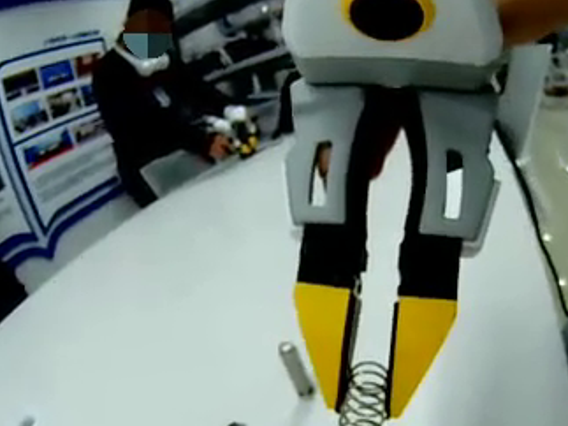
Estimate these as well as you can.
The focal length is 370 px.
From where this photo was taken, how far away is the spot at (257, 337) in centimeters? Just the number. 40.4
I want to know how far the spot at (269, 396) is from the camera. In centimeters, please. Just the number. 31.0
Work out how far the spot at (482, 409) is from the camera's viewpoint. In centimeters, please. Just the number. 22.1
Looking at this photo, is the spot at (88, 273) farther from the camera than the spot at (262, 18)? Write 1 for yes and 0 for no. 0
